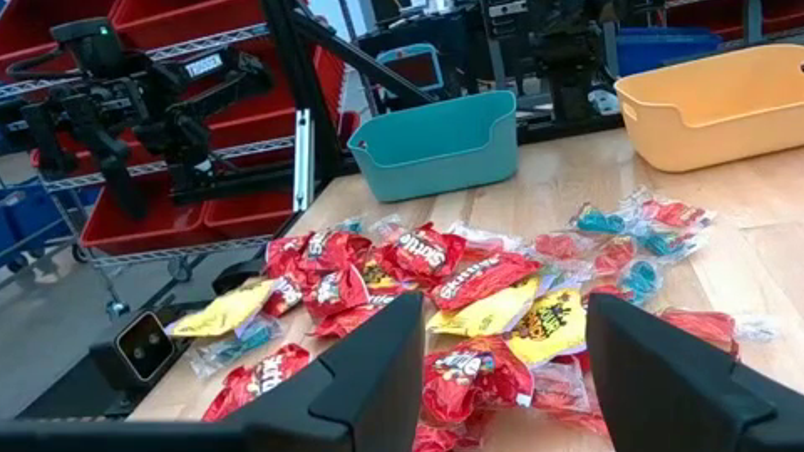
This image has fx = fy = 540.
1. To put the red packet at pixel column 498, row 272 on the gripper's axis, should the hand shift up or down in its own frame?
Down
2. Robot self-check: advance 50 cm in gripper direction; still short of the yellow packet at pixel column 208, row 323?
No
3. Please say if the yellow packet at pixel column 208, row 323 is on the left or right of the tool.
left
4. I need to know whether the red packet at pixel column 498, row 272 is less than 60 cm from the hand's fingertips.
Yes
